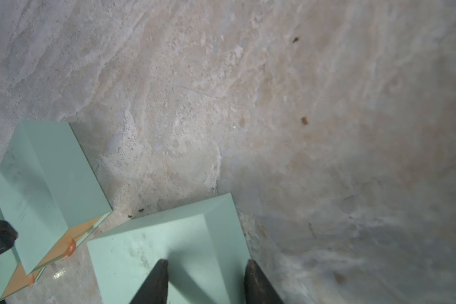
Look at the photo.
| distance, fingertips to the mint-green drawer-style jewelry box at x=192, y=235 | 2.2 cm |
